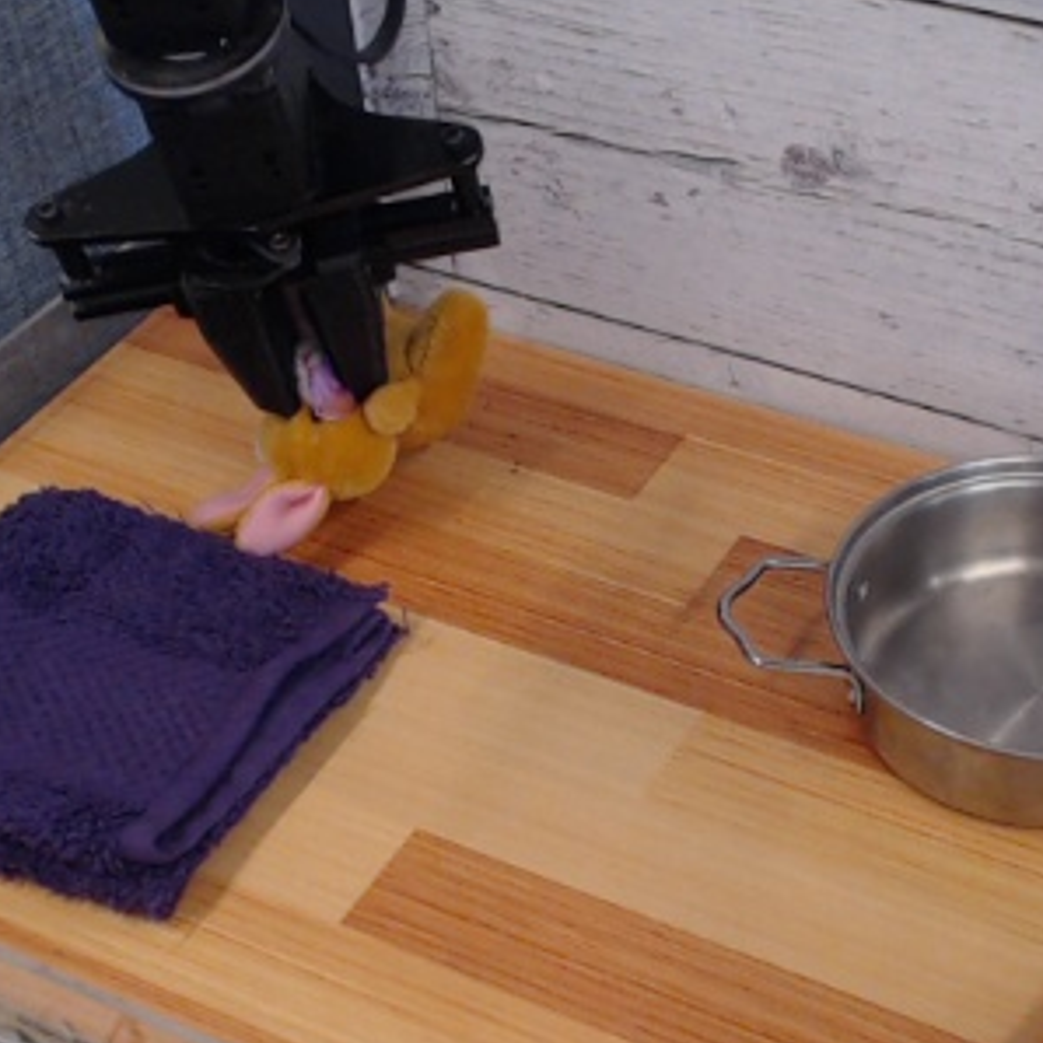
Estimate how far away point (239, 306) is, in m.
0.48
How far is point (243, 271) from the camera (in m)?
0.49
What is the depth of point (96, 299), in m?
0.49
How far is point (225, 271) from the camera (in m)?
0.48
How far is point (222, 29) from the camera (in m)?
0.42
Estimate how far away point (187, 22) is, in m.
0.42
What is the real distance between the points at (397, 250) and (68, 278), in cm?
7.5
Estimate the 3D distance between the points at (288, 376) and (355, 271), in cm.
5.0
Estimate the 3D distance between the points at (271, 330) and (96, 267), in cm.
4.3
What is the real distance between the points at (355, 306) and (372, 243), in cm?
1.5
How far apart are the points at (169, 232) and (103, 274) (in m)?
0.03
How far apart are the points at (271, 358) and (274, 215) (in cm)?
4.5
